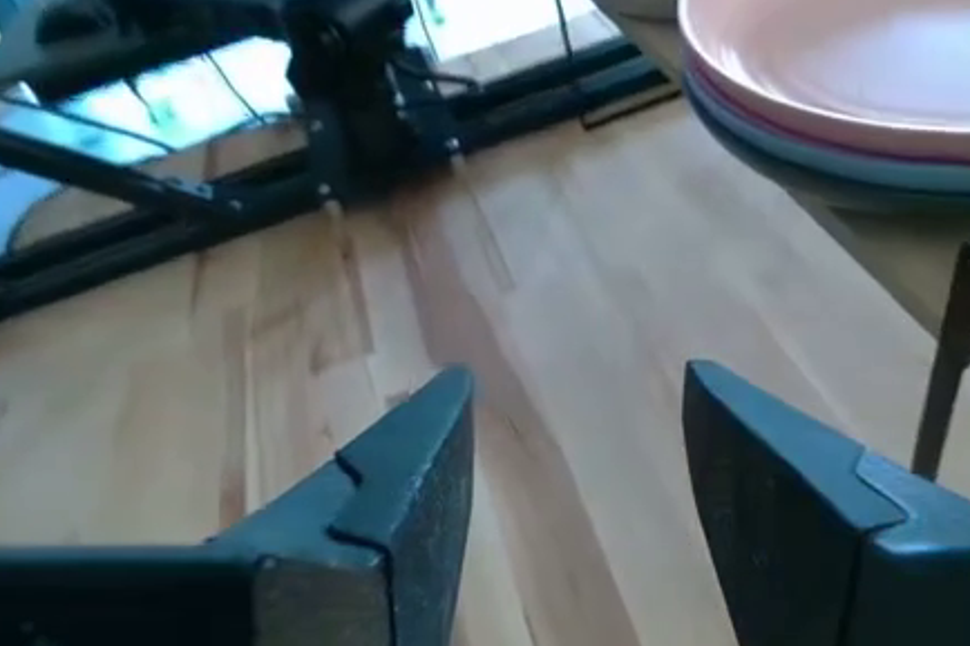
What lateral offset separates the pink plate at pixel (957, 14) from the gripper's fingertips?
Should be 16.7 centimeters right.

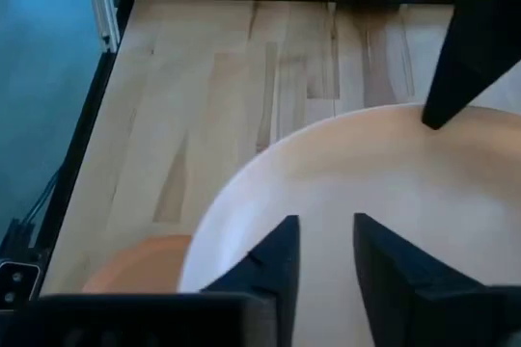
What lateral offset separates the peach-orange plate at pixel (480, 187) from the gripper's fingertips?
Should be 9.9 centimeters right.

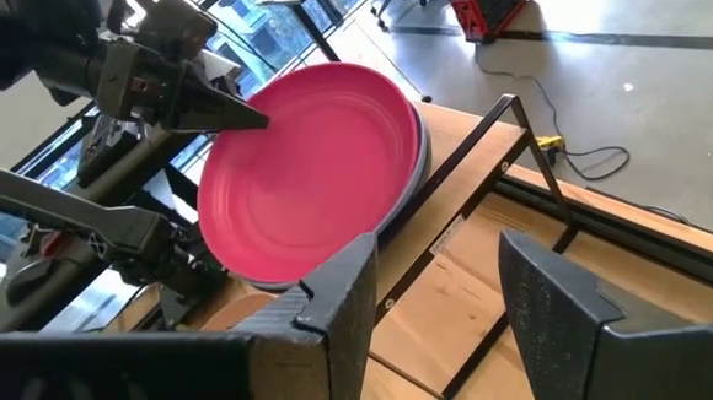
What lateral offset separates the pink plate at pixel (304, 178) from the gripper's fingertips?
Should be 9.8 centimeters left.

